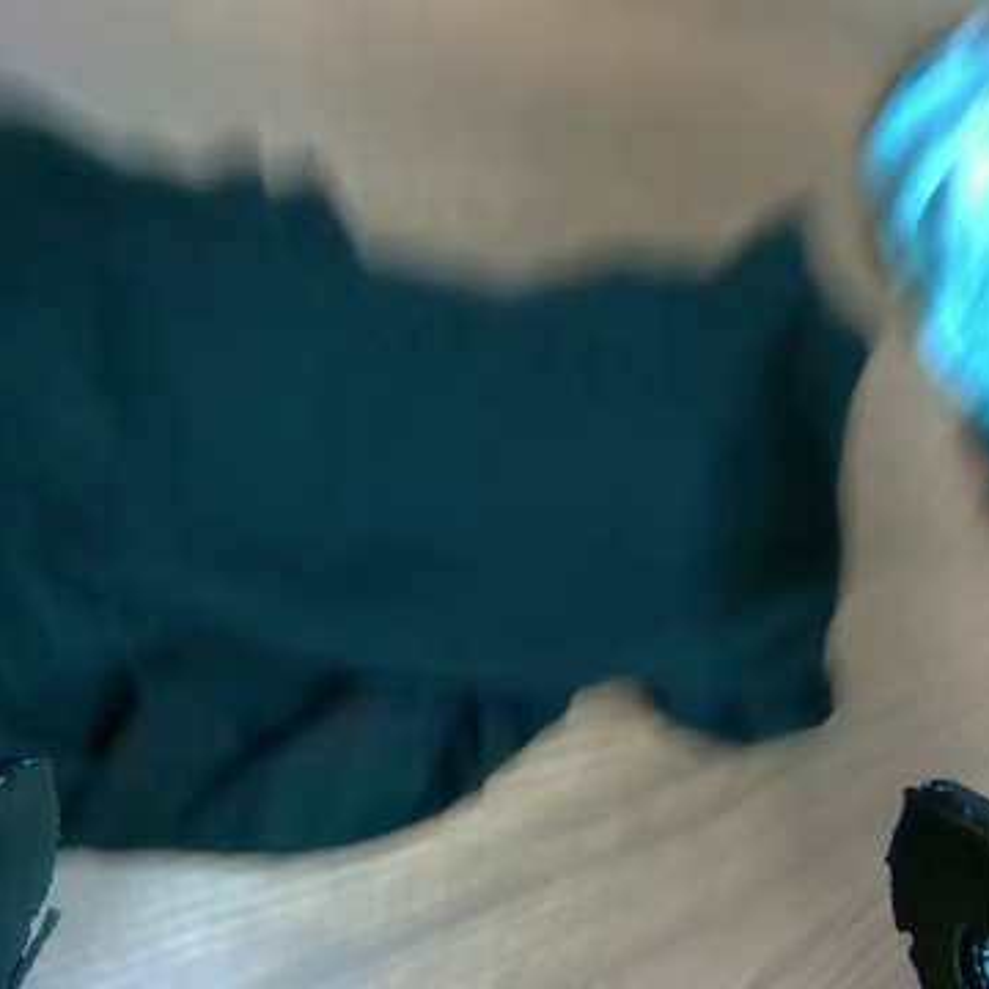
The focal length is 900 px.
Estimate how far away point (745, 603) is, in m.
0.44
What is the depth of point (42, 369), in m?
0.28
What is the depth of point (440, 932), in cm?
34.2
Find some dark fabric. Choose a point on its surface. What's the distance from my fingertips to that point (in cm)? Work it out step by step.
Where the fingertips would meet: at (473, 812), depth ≈ 9.5 cm
Dark fabric: at (243, 506), depth ≈ 30.7 cm
Forward = object depth - fingertip depth = 30.7 - 9.5 = 21.2 cm
Right of the fingertips ≈ -8.1 cm
Down from the fingertips ≈ -3.0 cm
Distance = sqrt(forward^2 + right^2 + down^2) = sqrt(21.2^2 + (-8.1)^2 + (-3.0)^2) = 22.9 cm
